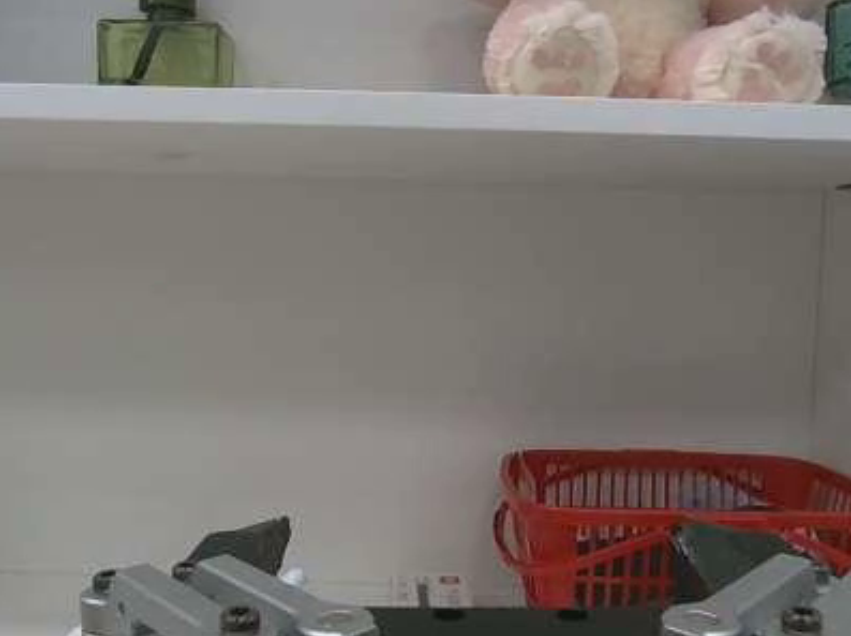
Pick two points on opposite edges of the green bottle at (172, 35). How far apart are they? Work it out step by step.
True span ≈ 9.6 cm
Endpoints: (97, 35), (228, 35)
Apparent span = 228 − 97 = 131 px
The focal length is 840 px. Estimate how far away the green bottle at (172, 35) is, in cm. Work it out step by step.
Distance = focal length × true span / apparent span = 840 × 9.6 / 131 = 61.6 cm
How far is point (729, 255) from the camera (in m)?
0.67
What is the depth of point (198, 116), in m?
0.42
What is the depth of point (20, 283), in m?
0.67
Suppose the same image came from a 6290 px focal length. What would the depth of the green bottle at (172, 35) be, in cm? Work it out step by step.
Distance = focal length × true span / apparent span = 6290 × 9.6 / 131 = 460.9 cm
